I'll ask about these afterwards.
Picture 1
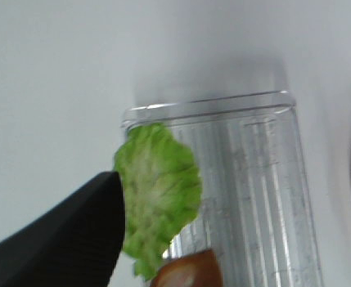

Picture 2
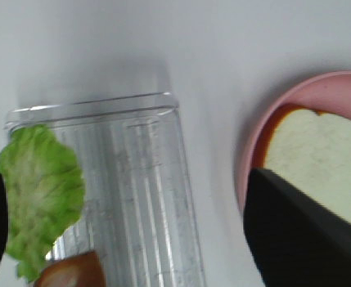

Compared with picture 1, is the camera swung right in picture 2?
yes
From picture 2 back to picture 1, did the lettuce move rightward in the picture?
yes
